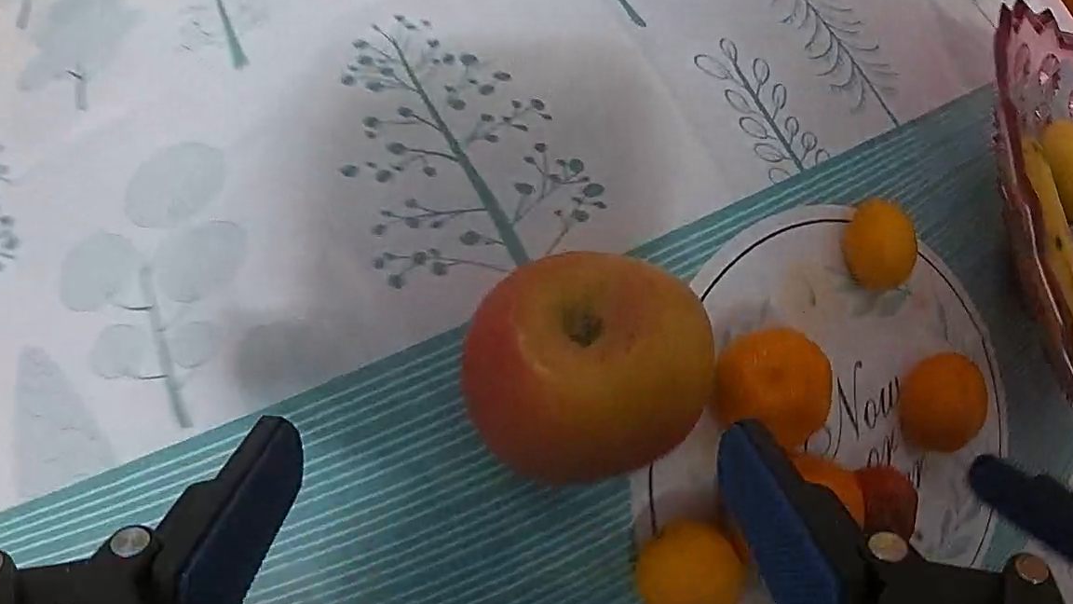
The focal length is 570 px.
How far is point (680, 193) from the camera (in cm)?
20.6
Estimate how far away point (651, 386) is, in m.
0.13
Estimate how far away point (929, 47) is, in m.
0.26
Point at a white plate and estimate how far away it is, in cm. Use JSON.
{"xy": [783, 272], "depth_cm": 20.1}
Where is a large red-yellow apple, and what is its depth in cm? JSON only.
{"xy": [587, 373], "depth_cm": 12.6}
